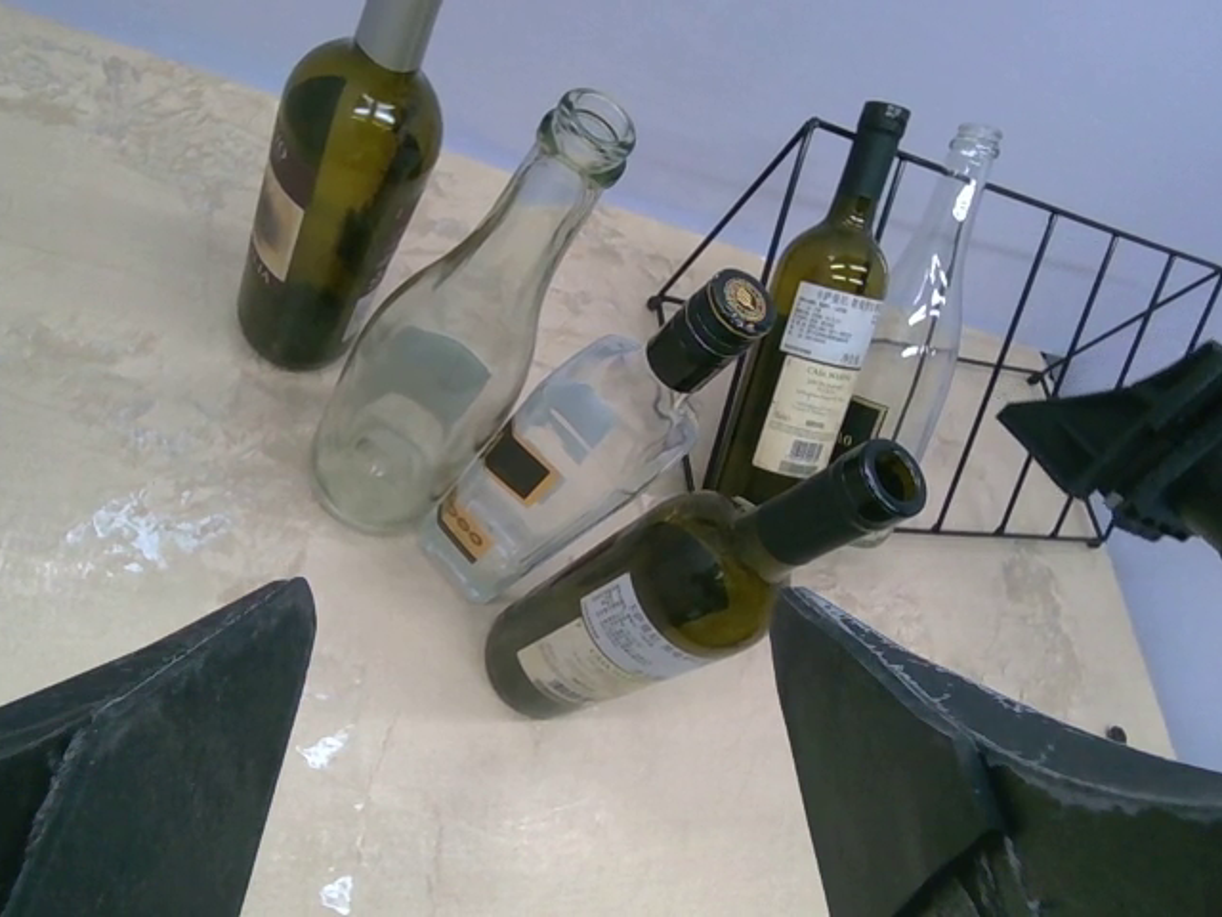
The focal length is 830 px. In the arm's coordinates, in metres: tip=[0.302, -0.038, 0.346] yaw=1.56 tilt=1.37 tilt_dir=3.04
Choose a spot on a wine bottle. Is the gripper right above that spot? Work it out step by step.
Wine bottle: pixel (652, 610)
Where the gripper would land: (264, 804)
Error right in the image ≈ 0.120 m
Error up in the image ≈ 0.065 m
Image right, in the arm's axes = (cos(yaw), sin(yaw)) = (cos(1.56), sin(1.56)) = (0.011, 1.000)
Image up, in the arm's axes = (-sin(yaw), cos(yaw)) = (-1.000, 0.011)
Move = error right * image right + error up * image up = 0.120 * (0.011, 1.000) + 0.065 * (-1.000, 0.011) = (-0.064, 0.121) m
Target = tip + move = (0.302, -0.038) + (-0.064, 0.121) = (0.238, 0.083) m
Length of the move = sqrt((-0.064)^2 + 0.121^2) = 0.137 m
Lined up (within 0.02 m)? 0.137 >= 0.02, so no
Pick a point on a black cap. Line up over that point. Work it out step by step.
Black cap: pixel (724, 316)
Where the gripper would land: (264, 804)
Error right in the image ≈ 0.094 m
Error up in the image ≈ 0.142 m
Image right, in the arm's axes = (cos(yaw), sin(yaw)) = (cos(1.56), sin(1.56)) = (0.011, 1.000)
Image up, in the arm's axes = (-sin(yaw), cos(yaw)) = (-1.000, 0.011)
Move = error right * image right + error up * image up = 0.094 * (0.011, 1.000) + 0.142 * (-1.000, 0.011) = (-0.141, 0.096) m
Target = tip + move = (0.302, -0.038) + (-0.141, 0.096) = (0.161, 0.058) m
Length of the move = sqrt((-0.141)^2 + 0.096^2) = 0.171 m
Already lined up (within 0.02 m)? 0.171 >= 0.02, so no
